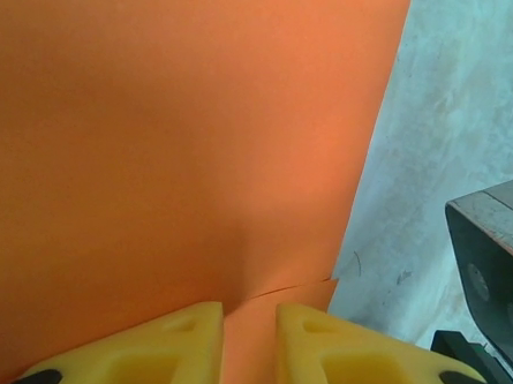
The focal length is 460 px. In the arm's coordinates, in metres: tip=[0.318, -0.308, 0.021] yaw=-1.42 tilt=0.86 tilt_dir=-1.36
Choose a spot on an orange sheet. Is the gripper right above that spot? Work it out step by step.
Orange sheet: pixel (193, 34)
Going straight down, the gripper lands at: (228, 310)
Error right in the picture ≈ -0.006 m
Error up in the picture ≈ 0.059 m
Picture right, in the arm's axes = (cos(yaw), sin(yaw)) = (cos(-1.42), sin(-1.42)) = (0.150, -0.989)
Picture up, in the arm's axes = (-sin(yaw), cos(yaw)) = (0.989, 0.150)
Move = error right × picture right + error up × picture up = -0.006 × (0.150, -0.989) + 0.059 × (0.989, 0.150) = (0.057, 0.015) m
New position = tip + move = (0.318, -0.308) + (0.057, 0.015) = (0.375, -0.293) m
Distance to move = √(0.057² + 0.015²) = 0.059 m
Lined up (within 0.02 m)? 0.059 ≥ 0.02, so no
